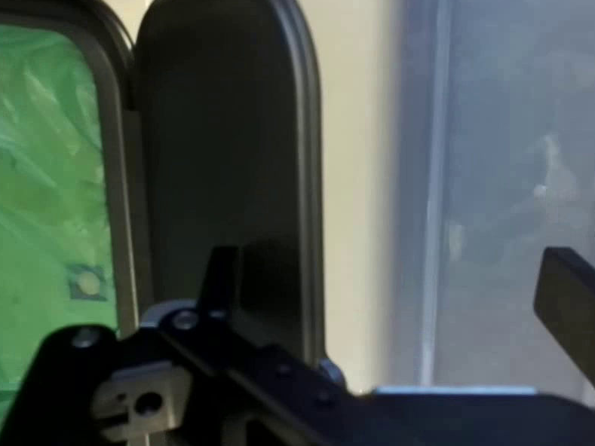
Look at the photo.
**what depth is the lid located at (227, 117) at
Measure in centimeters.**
16.5 cm.

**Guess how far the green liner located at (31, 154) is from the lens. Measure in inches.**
8.8 in.

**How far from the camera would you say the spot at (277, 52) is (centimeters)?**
14.4 cm.

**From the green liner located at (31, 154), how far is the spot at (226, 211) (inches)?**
4.0 in.

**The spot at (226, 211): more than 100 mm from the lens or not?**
Yes.

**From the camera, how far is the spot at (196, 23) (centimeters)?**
16.9 cm.

